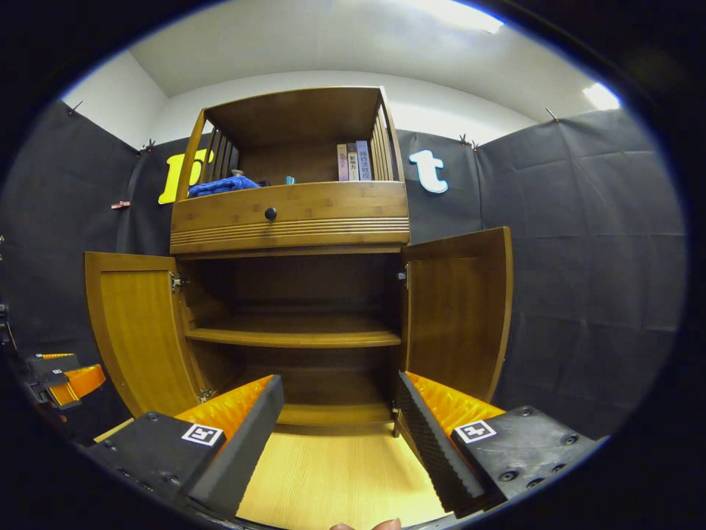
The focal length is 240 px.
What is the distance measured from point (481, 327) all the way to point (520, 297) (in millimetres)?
962

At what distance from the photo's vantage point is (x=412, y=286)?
0.418m

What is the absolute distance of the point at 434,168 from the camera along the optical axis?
3.447 ft

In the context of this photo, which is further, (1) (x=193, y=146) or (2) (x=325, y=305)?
(2) (x=325, y=305)

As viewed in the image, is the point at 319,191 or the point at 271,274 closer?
the point at 319,191

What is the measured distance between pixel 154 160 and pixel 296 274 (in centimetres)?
102.0

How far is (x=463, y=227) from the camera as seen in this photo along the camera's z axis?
107.6 centimetres

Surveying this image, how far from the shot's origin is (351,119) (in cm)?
66.1

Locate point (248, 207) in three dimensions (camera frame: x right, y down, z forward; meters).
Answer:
(-0.208, -0.131, 0.424)

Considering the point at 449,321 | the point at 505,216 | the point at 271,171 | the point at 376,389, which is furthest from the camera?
the point at 505,216

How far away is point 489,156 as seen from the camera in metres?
1.053

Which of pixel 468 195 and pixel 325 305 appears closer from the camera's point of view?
pixel 325 305

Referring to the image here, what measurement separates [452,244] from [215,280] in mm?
649

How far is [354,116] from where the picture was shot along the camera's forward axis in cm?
64.4

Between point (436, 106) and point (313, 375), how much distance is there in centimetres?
177.6

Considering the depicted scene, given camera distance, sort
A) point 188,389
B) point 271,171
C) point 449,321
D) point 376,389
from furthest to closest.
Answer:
point 271,171 → point 376,389 → point 188,389 → point 449,321

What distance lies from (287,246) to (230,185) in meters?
0.229

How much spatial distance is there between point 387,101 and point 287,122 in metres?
0.354

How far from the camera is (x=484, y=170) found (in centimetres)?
109.9

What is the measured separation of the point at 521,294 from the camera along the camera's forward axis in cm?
91.2

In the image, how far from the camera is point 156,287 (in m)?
0.345

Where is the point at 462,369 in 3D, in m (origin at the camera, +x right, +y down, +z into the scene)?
(0.142, 0.149, 0.251)

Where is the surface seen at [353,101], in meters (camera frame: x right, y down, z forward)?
(0.013, -0.565, 0.556)
